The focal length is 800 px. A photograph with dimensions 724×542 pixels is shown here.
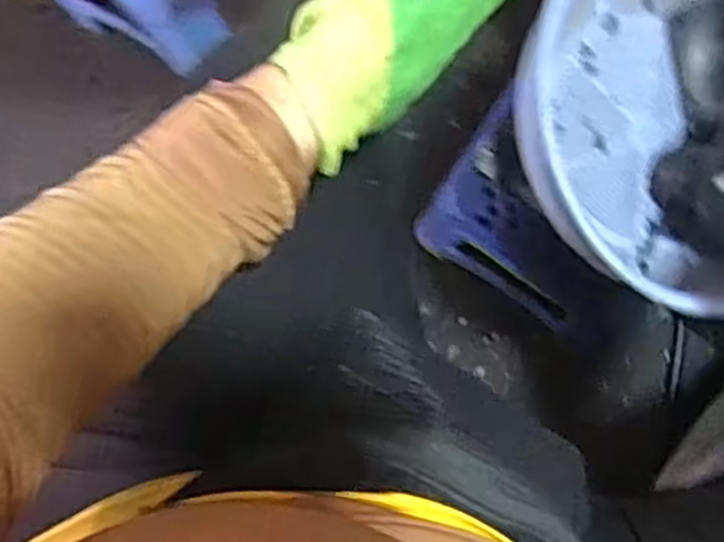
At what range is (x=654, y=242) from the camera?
58.2cm

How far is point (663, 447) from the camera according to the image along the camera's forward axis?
3.029 ft

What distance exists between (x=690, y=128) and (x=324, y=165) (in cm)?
34.6

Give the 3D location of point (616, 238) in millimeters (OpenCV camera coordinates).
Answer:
(186, -24, 569)

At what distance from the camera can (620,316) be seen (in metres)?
1.070

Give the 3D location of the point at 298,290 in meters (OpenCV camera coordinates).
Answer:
(-0.087, 0.031, 1.171)

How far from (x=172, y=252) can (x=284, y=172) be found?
61 millimetres

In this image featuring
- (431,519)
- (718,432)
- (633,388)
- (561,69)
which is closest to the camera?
(431,519)

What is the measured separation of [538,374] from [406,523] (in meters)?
0.797

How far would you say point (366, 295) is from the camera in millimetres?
1168

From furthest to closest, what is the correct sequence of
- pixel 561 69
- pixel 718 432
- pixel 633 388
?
pixel 633 388, pixel 718 432, pixel 561 69

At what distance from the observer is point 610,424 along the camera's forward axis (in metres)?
1.098

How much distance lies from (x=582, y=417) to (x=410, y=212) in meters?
0.379

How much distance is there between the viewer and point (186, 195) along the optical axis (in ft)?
1.150

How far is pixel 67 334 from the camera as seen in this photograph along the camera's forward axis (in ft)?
1.094

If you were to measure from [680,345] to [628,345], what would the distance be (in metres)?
0.071

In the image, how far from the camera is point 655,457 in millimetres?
936

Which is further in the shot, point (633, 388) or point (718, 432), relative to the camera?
point (633, 388)

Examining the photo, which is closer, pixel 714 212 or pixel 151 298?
pixel 151 298

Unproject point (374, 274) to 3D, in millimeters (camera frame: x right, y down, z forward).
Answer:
(22, 7, 1163)

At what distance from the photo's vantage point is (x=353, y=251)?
1161 millimetres

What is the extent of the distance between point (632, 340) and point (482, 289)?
0.716ft

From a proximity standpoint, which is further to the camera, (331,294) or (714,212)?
(331,294)
